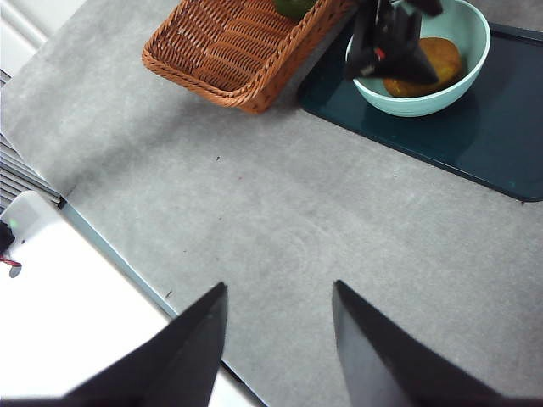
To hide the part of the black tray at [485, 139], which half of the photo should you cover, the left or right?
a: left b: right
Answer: b
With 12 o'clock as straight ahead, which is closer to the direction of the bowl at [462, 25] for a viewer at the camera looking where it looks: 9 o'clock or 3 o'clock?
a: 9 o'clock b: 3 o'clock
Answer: b
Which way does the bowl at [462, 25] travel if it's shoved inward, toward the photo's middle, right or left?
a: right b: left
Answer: b
